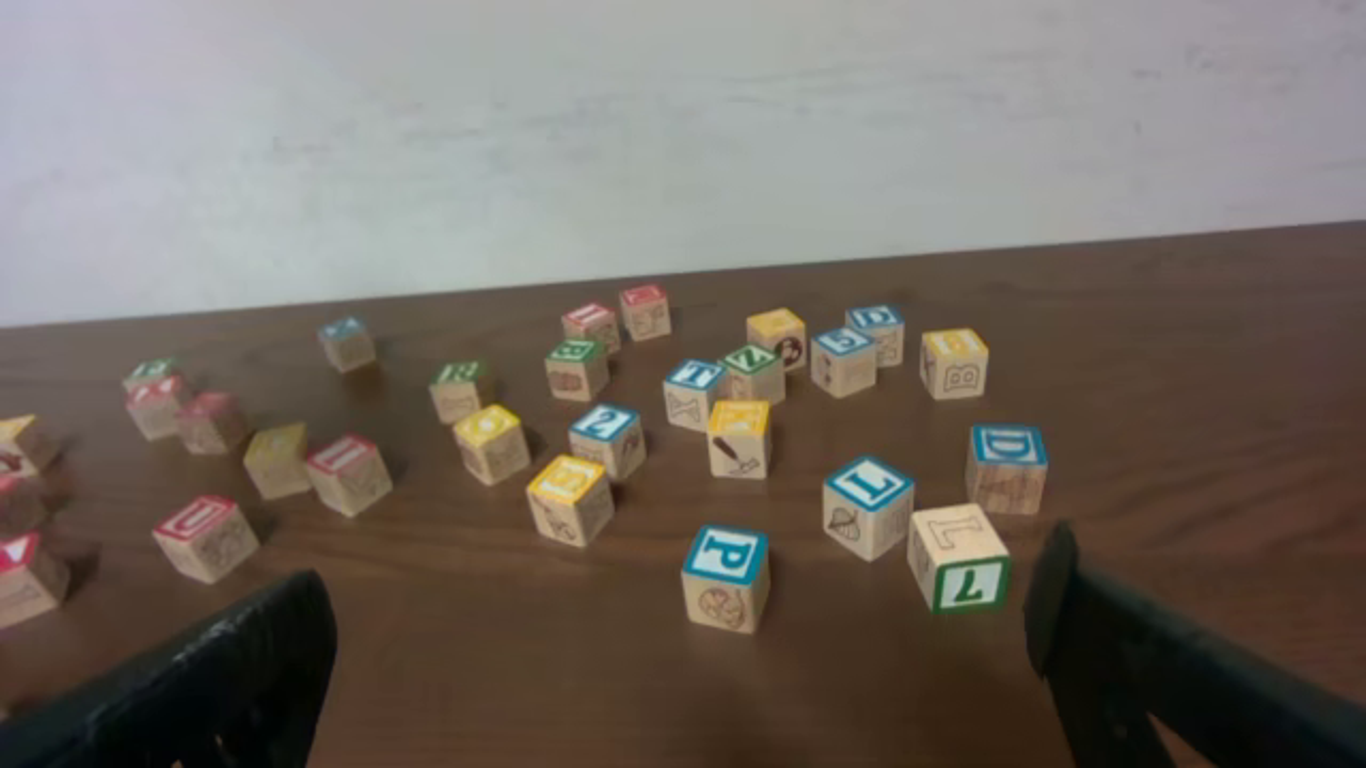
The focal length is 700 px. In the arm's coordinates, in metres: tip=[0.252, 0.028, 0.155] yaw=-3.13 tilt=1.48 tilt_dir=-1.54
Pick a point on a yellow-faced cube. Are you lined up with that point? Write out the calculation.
Yellow-faced cube: at (566, 491)
Where the gripper would land if lowered vertically: below the image
Error right in the image ~ -0.074 m
Error up in the image ~ 0.199 m
Image right, in the arm's axes = (cos(yaw), sin(yaw)) = (cos(-3.13), sin(-3.13)) = (-1.000, -0.012)
Image up, in the arm's axes = (-sin(yaw), cos(yaw)) = (0.012, -1.000)
Move = error right * image right + error up * image up = -0.074 * (-1.000, -0.012) + 0.199 * (0.012, -1.000) = (0.076, -0.198) m
Target = tip + move = (0.252, 0.028) + (0.076, -0.198) = (0.328, -0.170) m
Length of the move = sqrt(0.076**2 + (-0.198)**2) = 0.212 m
Lined up (within 0.02 m)? 0.212 >= 0.02, so no
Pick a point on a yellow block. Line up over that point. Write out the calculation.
Yellow block: at (737, 414)
Where the gripper would land if lowered vertically: below the image
Error right in the image ~ 0.012 m
Error up in the image ~ 0.247 m
Image right, in the arm's axes = (cos(yaw), sin(yaw)) = (cos(-3.13), sin(-3.13)) = (-1.000, -0.012)
Image up, in the arm's axes = (-sin(yaw), cos(yaw)) = (0.012, -1.000)
Move = error right * image right + error up * image up = 0.012 * (-1.000, -0.012) + 0.247 * (0.012, -1.000) = (-0.009, -0.247) m
Target = tip + move = (0.252, 0.028) + (-0.009, -0.247) = (0.243, -0.219) m
Length of the move = sqrt((-0.009)**2 + (-0.247)**2) = 0.247 m
Lined up before moving (within 0.02 m)? 0.247 >= 0.02, so no
